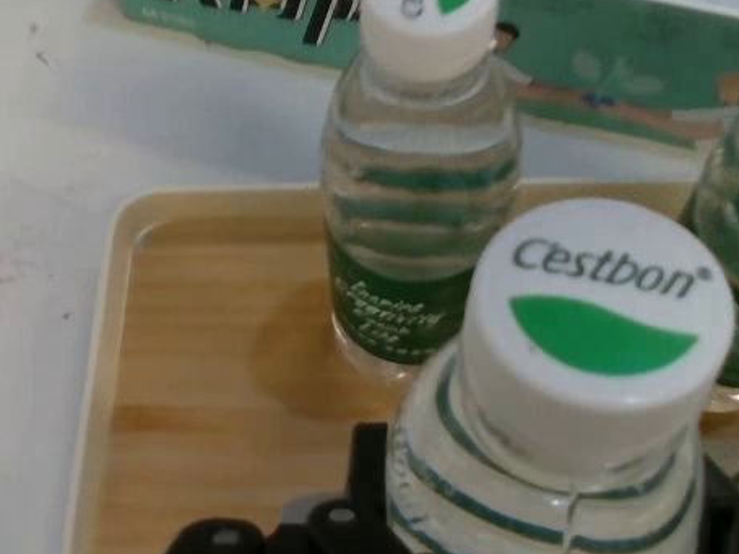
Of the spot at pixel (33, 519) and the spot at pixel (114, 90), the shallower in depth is the spot at pixel (33, 519).
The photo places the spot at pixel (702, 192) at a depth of 298 millimetres.
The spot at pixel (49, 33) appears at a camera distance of 482 millimetres.
